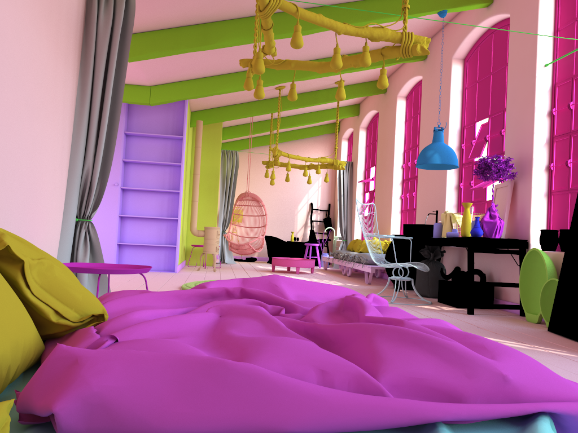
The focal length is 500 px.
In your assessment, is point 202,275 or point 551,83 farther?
point 202,275

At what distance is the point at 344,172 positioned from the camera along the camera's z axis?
1263cm

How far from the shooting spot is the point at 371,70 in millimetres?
9496

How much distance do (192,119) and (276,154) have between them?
1.93 metres

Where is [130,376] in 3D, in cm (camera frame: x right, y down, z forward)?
(-35, 34, 109)

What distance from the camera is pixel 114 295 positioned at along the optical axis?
232 centimetres

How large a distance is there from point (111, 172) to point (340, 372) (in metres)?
7.85

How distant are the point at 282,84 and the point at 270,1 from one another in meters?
5.63

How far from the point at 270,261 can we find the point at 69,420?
39.7 feet

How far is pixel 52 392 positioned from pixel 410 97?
374 inches

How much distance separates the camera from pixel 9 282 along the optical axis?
1.64 meters

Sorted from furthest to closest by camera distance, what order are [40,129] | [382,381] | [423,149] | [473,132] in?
[473,132]
[423,149]
[40,129]
[382,381]

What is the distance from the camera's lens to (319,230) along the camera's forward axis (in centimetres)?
1444

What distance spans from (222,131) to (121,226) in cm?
336

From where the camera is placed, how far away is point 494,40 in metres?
6.73

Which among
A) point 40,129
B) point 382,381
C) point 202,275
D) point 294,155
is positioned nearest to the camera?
point 382,381

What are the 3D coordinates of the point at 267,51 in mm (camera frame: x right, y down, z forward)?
(-194, -1534, 4479)

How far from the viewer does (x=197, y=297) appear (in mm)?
2176

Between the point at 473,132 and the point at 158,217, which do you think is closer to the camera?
the point at 473,132

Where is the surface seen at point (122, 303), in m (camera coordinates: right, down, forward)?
(-0.66, 0.32, 1.97)

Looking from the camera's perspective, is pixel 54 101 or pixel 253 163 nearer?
pixel 54 101

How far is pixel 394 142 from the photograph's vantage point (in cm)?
977

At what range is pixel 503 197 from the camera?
5.79 meters
